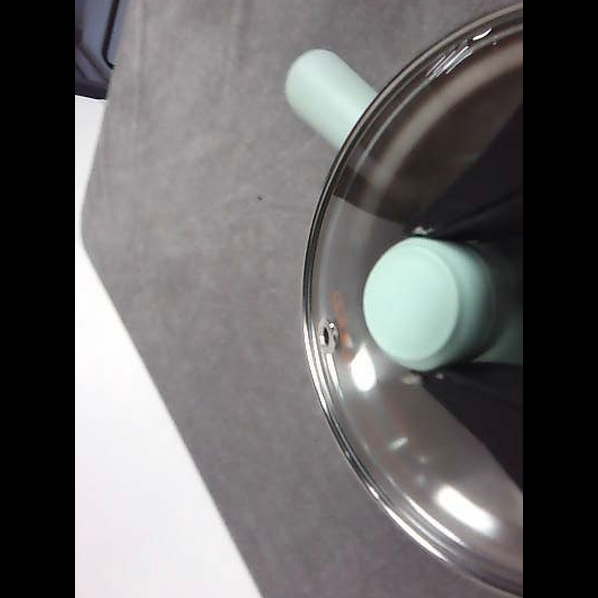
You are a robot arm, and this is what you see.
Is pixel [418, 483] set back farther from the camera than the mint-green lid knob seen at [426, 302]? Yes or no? yes
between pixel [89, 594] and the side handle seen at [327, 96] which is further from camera pixel [89, 594]
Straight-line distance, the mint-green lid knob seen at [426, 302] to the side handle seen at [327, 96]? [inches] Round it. around 6 inches
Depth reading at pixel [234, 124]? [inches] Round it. around 19 inches
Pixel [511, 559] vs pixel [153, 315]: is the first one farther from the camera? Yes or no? no
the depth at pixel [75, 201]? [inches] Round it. around 34 inches
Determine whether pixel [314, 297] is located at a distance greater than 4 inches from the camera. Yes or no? yes
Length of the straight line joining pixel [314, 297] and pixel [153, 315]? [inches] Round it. around 18 inches
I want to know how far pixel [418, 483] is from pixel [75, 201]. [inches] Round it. around 33 inches
